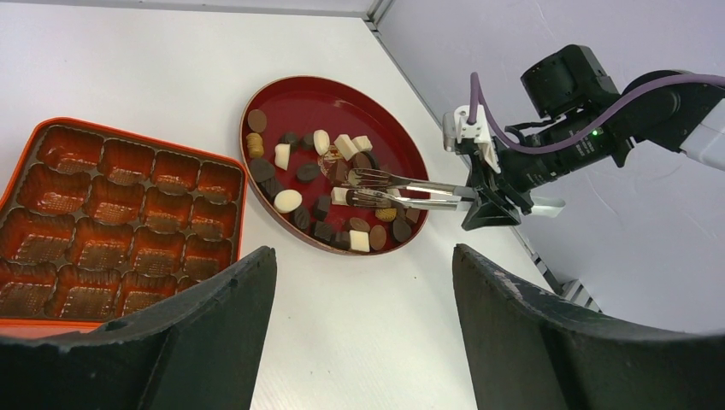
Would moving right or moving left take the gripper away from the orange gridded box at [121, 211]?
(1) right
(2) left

(1) right

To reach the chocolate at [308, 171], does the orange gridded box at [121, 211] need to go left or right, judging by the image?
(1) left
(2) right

(2) right

